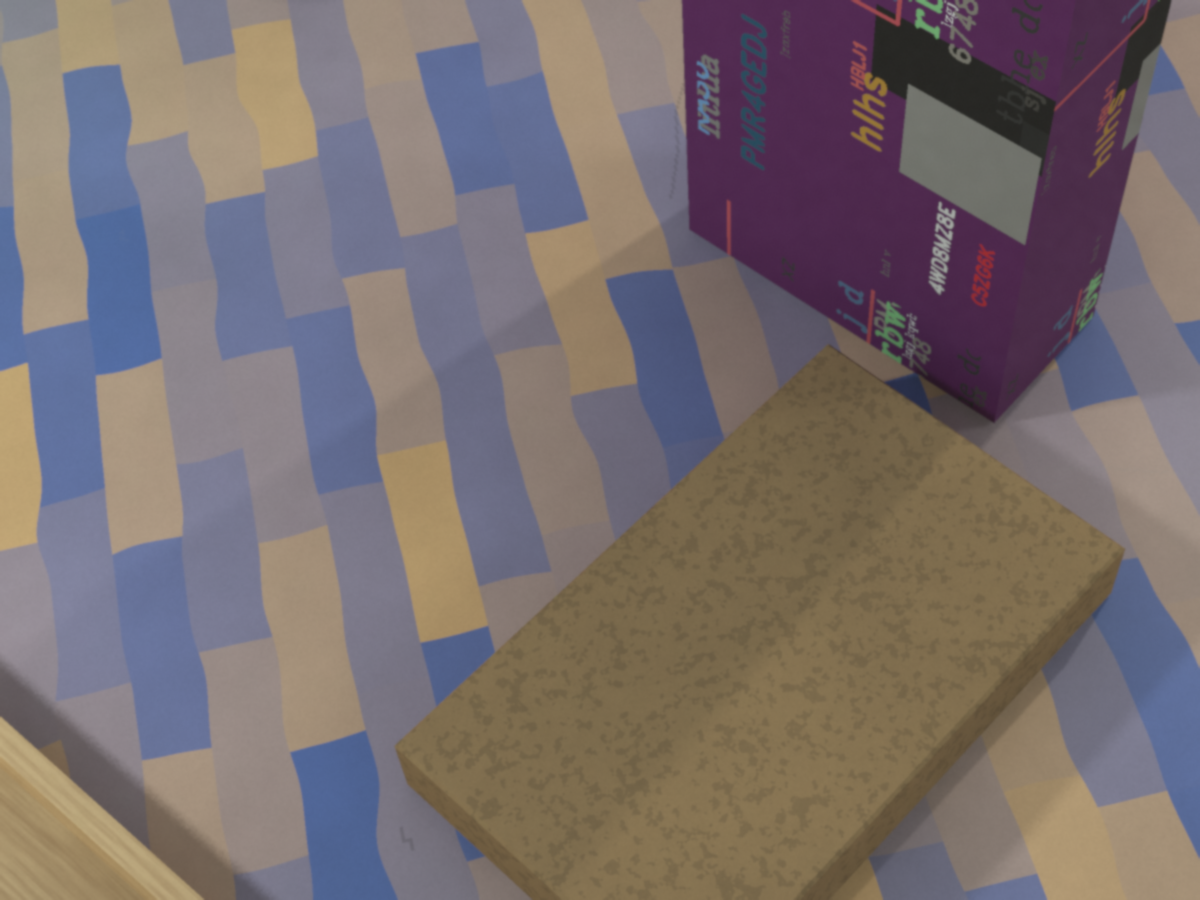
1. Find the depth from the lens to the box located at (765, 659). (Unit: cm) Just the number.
40.1
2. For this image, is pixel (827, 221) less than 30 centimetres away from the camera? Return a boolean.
False
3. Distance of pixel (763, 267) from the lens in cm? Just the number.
47.9
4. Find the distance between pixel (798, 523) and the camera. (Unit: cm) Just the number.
41.9
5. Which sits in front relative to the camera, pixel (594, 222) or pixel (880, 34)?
pixel (880, 34)
